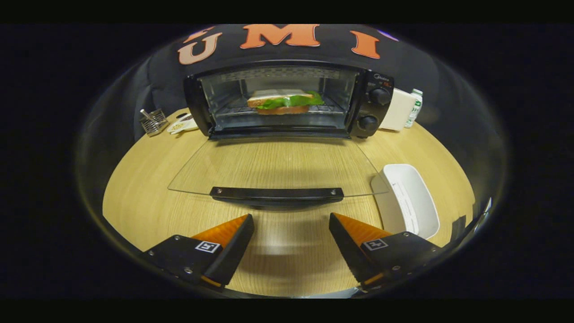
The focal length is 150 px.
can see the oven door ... Yes
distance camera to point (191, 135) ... 339 millimetres
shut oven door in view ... No
